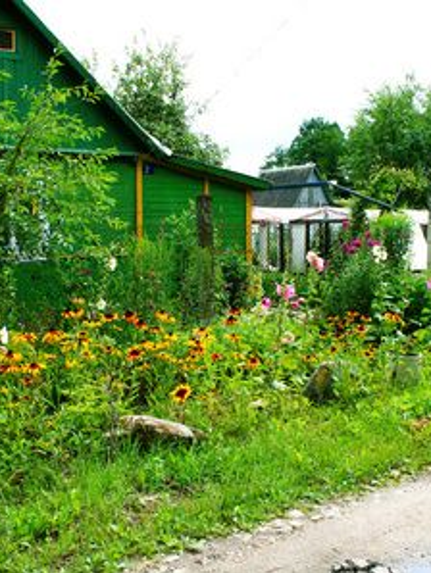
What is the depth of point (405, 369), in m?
5.760
